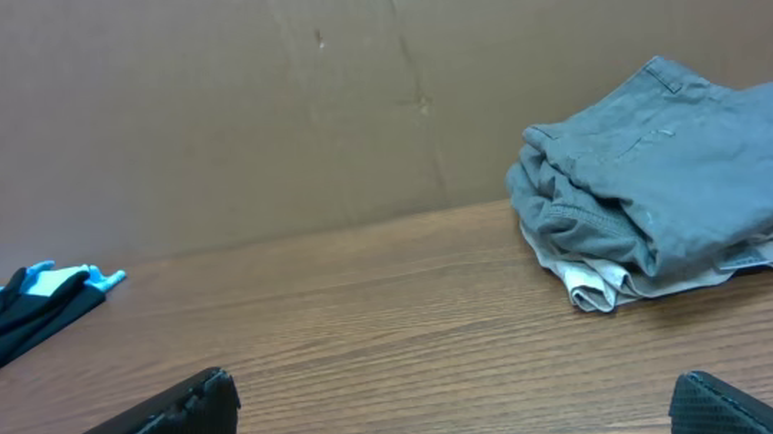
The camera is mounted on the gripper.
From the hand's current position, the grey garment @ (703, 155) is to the right.
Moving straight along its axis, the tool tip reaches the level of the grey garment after 315mm.
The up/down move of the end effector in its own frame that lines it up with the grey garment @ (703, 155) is 40mm down.
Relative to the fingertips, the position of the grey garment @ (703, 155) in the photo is higher.
